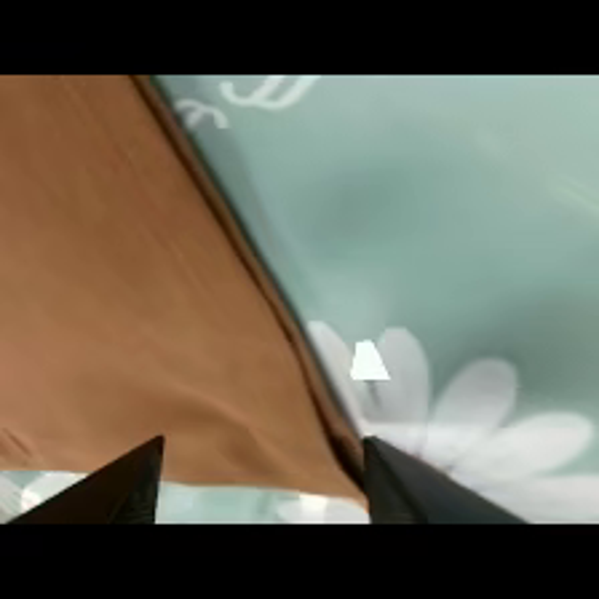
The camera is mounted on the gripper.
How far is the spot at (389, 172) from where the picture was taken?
~11.8 centimetres.
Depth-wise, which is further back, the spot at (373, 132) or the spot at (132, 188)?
The spot at (132, 188).
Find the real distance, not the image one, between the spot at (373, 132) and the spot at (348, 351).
~5.9 centimetres.
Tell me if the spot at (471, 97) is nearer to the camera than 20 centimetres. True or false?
True.
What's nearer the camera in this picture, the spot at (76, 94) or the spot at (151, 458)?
The spot at (76, 94).
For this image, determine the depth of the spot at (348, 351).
~15.5 centimetres.
